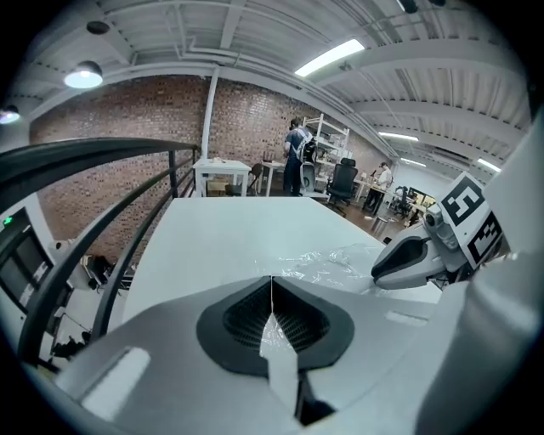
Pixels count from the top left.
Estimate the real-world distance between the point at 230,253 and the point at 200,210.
about 20.4 centimeters
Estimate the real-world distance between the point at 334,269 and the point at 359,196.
about 525.8 centimeters
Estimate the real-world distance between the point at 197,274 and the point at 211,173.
about 138.3 centimeters
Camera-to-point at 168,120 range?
about 167.7 centimeters
